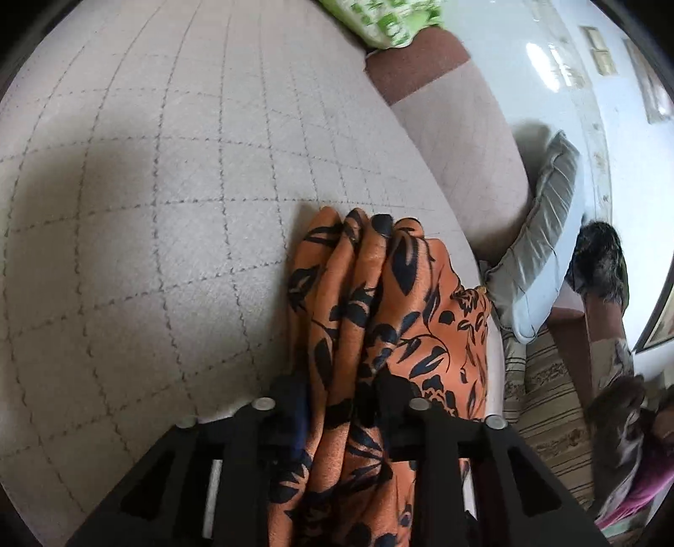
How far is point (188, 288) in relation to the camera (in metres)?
0.088

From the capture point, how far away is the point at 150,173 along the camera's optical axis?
0.259ft

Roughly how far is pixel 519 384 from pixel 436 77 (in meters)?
0.816

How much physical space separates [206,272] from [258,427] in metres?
0.063

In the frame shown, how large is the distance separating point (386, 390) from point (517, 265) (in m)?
0.586

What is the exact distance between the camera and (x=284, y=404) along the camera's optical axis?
80mm

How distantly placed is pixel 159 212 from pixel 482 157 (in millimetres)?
553

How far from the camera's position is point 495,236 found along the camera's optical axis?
54.4 centimetres

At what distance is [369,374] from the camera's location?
9.8 cm

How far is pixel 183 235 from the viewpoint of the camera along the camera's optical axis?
90 mm

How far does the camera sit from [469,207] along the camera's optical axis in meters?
0.502

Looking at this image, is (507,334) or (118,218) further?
(507,334)

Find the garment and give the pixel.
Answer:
(379, 320)

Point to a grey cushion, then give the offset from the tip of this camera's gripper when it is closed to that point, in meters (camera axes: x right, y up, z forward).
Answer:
(544, 236), offset (0.496, 0.153, 0.326)

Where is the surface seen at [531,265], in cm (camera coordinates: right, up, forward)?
(46.5, 4.9, 47.9)

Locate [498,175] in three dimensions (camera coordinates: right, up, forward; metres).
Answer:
(0.355, 0.240, 0.441)

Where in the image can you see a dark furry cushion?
[598,261]

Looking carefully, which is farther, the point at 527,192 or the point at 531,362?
the point at 531,362

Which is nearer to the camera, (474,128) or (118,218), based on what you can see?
(118,218)

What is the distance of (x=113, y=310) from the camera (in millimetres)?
64
